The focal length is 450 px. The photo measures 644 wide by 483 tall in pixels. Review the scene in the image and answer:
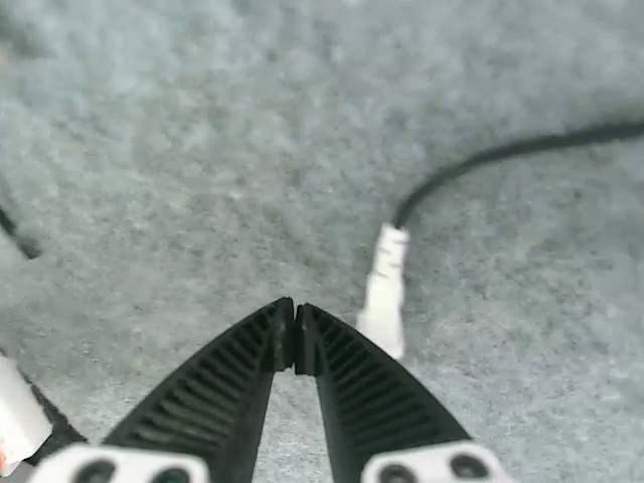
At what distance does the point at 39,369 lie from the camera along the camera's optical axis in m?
0.216

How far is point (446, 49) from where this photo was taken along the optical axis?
0.113 meters

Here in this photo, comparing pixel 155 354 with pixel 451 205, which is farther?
pixel 155 354

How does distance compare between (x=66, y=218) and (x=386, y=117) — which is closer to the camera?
(x=386, y=117)

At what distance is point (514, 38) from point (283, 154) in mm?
68

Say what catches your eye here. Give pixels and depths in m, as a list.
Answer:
- plug [382,302]: 0.157 m

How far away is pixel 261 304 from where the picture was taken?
168 millimetres

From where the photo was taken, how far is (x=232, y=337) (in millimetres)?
108

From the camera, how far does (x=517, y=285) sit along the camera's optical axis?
14.3cm

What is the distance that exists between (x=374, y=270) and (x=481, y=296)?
3.5 cm

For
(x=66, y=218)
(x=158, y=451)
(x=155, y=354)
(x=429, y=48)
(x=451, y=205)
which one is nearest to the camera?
(x=158, y=451)

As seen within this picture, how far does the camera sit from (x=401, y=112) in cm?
12.3

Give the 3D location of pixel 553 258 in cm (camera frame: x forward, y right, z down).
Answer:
(13.6, 6.6, 0.5)

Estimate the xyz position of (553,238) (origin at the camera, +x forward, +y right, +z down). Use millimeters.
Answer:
(133, 65, -1)

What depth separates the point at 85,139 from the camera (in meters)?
0.148

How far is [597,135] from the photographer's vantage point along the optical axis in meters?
0.116

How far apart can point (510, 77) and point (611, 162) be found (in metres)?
0.035

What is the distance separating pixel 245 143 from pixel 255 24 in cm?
3.3
